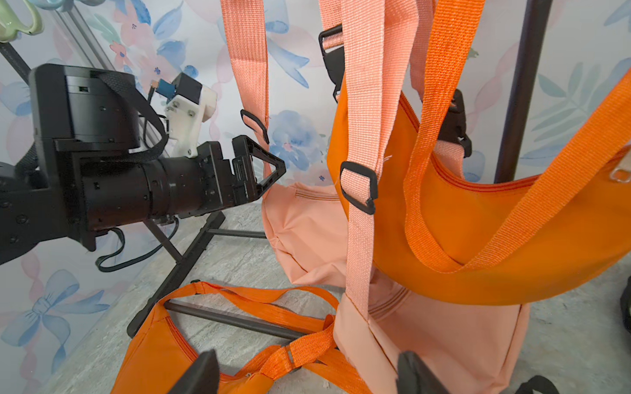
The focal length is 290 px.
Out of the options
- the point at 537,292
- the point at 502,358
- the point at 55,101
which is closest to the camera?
the point at 55,101

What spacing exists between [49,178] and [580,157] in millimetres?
339

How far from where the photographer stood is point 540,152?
0.468 m

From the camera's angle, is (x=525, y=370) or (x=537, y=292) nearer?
(x=537, y=292)

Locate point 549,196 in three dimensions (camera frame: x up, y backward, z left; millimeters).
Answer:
(0, -178, -141)

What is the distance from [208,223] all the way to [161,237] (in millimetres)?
130

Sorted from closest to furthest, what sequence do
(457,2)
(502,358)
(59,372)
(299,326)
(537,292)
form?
1. (457,2)
2. (537,292)
3. (502,358)
4. (299,326)
5. (59,372)

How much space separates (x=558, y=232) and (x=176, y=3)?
25.17 inches

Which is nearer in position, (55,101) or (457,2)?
(457,2)

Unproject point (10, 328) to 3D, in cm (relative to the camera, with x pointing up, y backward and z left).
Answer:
(-23.1, -53.6, 57.4)

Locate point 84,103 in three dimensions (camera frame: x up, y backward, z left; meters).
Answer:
(0.065, -0.217, 0.173)

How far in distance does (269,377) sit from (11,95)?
659 millimetres

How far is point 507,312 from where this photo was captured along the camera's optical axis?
322 millimetres

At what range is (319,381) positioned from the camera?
15.88 inches

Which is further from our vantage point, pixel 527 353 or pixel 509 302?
pixel 527 353

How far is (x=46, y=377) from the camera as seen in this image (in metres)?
0.585

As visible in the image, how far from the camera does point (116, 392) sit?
0.460 m

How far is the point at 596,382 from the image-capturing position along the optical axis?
12.84 inches

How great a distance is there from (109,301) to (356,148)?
30.19 inches

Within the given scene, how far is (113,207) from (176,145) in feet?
0.309

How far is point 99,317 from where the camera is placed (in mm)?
677

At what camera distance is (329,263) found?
38.3 cm

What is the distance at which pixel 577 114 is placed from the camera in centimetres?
42.2
